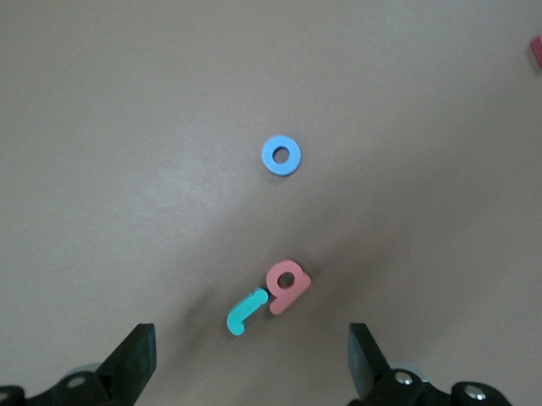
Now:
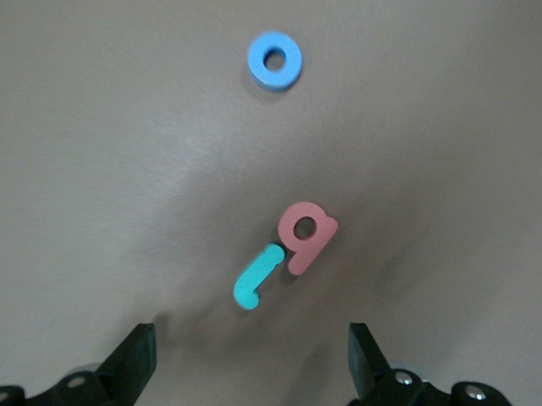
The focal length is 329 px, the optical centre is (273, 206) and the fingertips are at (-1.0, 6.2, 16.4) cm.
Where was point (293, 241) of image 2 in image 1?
[276, 289]
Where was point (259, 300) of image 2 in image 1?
[245, 329]
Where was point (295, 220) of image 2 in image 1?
[279, 273]
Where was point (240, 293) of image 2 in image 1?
[231, 322]
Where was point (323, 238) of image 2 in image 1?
[298, 290]
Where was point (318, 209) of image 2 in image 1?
[298, 267]
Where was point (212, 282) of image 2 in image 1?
[210, 312]
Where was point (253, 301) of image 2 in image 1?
[240, 329]
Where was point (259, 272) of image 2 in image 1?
[247, 309]
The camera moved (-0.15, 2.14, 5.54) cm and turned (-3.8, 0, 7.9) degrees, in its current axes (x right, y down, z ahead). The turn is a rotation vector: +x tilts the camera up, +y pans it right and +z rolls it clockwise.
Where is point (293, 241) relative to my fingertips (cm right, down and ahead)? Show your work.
Same point in image 1: (276, 289)
Lens distortion: small
Without the rotation = (276, 289) rotated by (3.8, 0, -7.9) degrees = (286, 265)
Shift in y = 265 - 241 = 24 px
Pixels from centre = 265 - 206 = 59 px
Depth = (focal length * move down - pixels from centre * move ahead) / shift = (329 * 2.14 - 59 * 5.54) / 24 = (704.06 - 326.86) / 24 = 377.2 / 24 = 15.7 cm
Right of the camera = (x - centre x) * depth / focal length = (293 - 273) * 15.7 / 329 = 1.0 cm
Down from the camera = (y - centre y) * depth / focal length = (241 - 206) * 15.7 / 329 = 1.7 cm
Offset = (right, down, depth) - fingertips = (1.0, 1.7, 15.7) - (-1.0, 6.2, 16.4) = (2.0, -4.5, -0.7) cm
Would closing now pinch that exact spot? no
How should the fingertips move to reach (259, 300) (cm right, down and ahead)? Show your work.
Same point in image 1: (245, 329)
Lens distortion: small
Without the rotation = (245, 329) rotated by (3.8, 0, -7.9) degrees = (261, 307)
Shift in y = 307 - 300 = 7 px, too small to triangulate
Estimated depth ~ 16.1 cm
Right of the camera = (x - centre x) * depth / focal length = (259 - 273) * 16.1 / 329 = -0.7 cm
Down from the camera = (y - centre y) * depth / focal length = (300 - 206) * 16.1 / 329 = 4.6 cm
Offset = (right, down, depth) - fingertips = (-0.7, 4.6, 16.1) - (-1.0, 6.2, 16.4) = (0.3, -1.6, -0.3) cm
Would closing now pinch that exact spot? maybe
